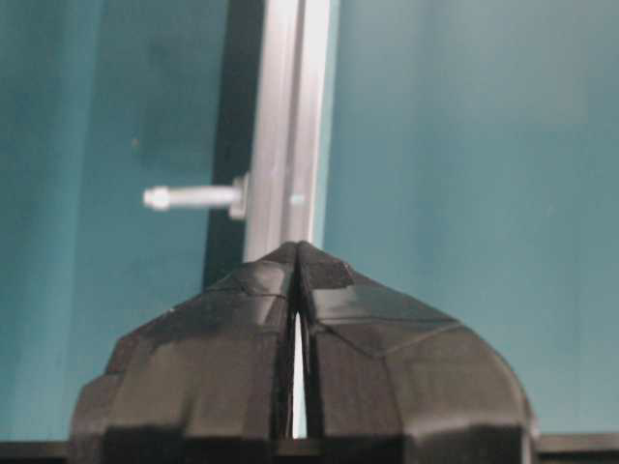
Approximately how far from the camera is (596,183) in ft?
1.031

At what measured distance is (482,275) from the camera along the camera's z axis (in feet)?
1.025

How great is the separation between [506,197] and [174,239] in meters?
0.170

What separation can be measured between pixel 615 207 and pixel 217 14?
0.750 feet

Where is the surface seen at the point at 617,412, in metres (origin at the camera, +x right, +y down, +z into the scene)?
(0.161, 0.093, 0.308)

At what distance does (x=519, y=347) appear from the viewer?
1.017 ft

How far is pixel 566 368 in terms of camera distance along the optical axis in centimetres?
30.9

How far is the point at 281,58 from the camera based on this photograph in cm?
27.0

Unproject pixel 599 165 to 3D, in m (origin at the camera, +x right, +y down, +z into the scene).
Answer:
(0.155, -0.032, 0.315)

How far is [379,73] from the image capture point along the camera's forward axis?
31.9 centimetres

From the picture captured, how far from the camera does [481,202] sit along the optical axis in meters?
0.315

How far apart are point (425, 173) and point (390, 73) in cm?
5.5

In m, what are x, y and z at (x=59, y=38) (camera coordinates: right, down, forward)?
(-0.123, -0.098, 0.317)

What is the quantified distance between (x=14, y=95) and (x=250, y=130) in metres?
0.121

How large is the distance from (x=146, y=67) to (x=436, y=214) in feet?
0.552

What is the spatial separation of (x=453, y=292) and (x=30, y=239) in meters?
0.215

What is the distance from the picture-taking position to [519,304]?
31.1 centimetres

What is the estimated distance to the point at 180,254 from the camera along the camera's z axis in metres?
0.311
